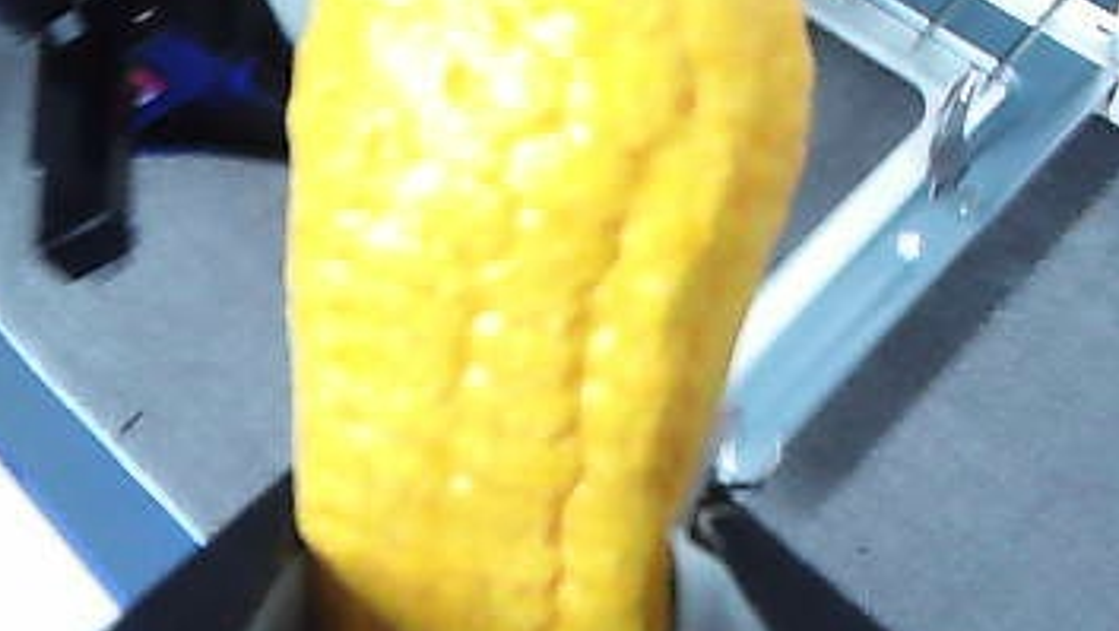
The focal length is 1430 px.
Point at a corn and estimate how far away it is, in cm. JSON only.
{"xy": [553, 99], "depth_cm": 9.2}
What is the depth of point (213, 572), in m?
0.106
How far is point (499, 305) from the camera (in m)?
0.096
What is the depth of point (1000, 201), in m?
0.416
